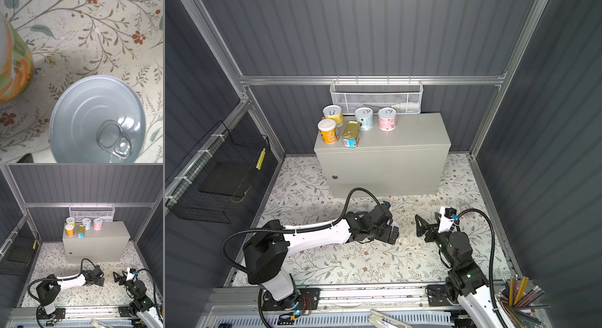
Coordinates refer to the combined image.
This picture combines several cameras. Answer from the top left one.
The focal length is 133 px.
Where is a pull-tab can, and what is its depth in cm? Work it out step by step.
Pixel: (97, 122)
Endpoints: (49, 124), (145, 132)
Size in the image = sqrt((145 - 49)^2 + (132 - 124)^2) = 96 px
Physical size ≈ 7.5 cm
Depth = focal length * physical size / size in the image = 133 * 7.5 / 96 = 10.4 cm
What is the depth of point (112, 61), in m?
0.169
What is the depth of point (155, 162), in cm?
18.0
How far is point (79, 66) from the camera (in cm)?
15.9
